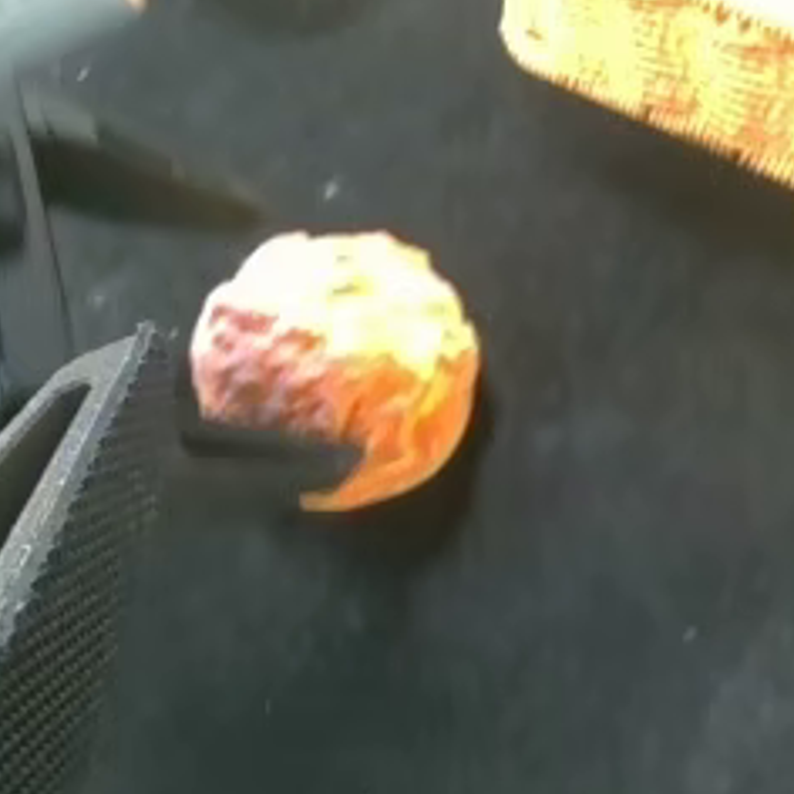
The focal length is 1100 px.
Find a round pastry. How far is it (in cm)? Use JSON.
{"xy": [334, 348], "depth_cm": 27.4}
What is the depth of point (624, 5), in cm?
30.4
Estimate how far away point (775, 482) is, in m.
0.291
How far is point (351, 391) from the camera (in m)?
0.274
